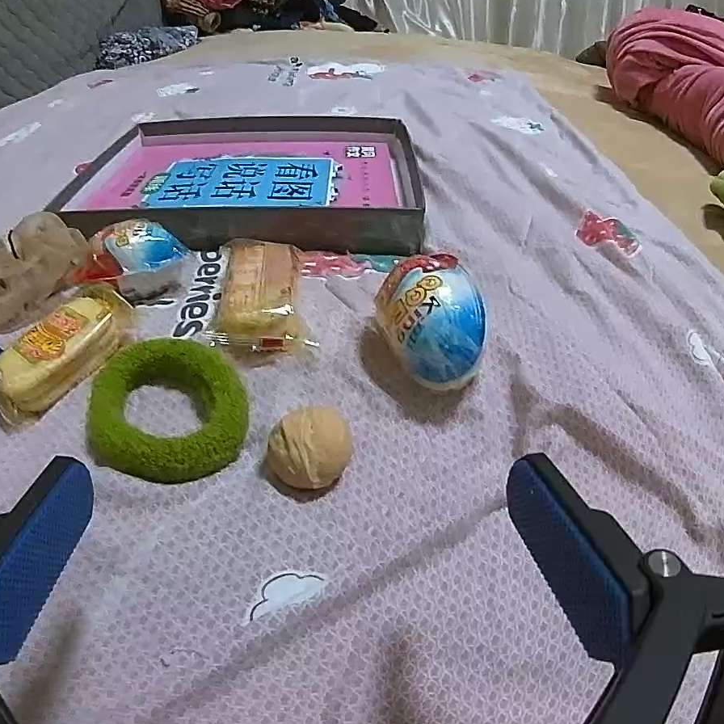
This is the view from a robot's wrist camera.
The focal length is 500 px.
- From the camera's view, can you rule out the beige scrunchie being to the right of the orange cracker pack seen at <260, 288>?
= yes
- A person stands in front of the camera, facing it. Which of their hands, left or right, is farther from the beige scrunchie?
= left
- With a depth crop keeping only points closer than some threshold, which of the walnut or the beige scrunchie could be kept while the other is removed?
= the walnut
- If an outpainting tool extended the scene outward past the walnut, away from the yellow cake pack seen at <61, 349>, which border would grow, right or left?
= right
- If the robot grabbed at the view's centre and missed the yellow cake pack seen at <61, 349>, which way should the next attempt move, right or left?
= left
